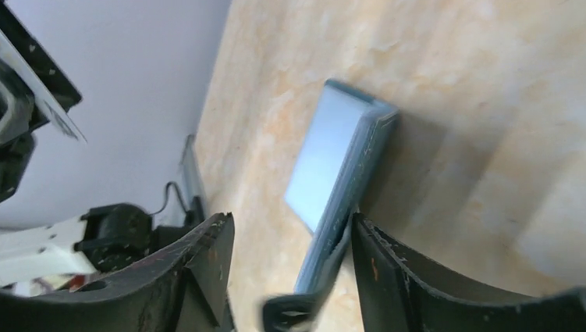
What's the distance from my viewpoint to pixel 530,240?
0.121 meters
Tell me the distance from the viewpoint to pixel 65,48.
0.588 meters
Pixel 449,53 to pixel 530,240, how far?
0.095 meters
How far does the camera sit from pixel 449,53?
0.166 meters
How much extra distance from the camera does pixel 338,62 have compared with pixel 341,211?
0.115 meters
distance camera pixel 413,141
0.178 meters
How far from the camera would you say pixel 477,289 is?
0.069 meters
